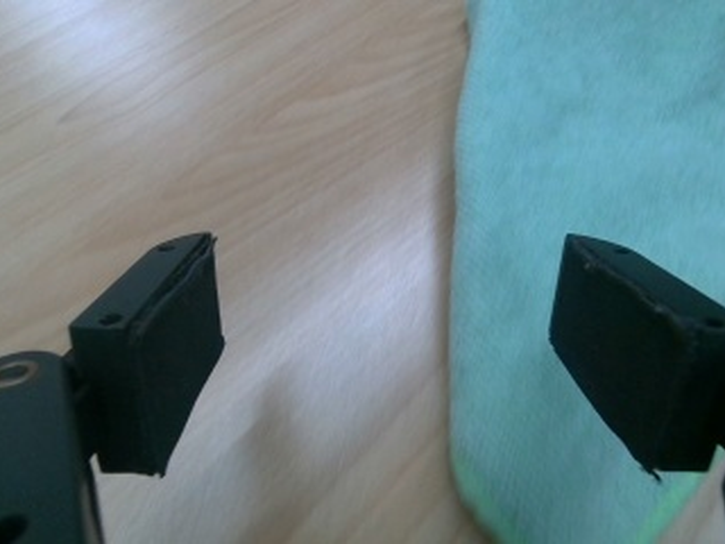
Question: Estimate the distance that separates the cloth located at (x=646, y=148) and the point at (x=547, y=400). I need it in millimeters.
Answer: 105 millimeters

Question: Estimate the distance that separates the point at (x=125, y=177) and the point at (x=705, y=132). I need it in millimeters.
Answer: 211 millimeters

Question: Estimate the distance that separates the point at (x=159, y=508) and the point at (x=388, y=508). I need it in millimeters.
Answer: 58 millimeters

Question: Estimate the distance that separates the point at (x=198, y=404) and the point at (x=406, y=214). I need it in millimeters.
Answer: 87 millimeters

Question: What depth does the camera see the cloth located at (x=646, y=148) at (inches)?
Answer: 7.0 inches

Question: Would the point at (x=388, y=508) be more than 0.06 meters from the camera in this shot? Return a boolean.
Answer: true

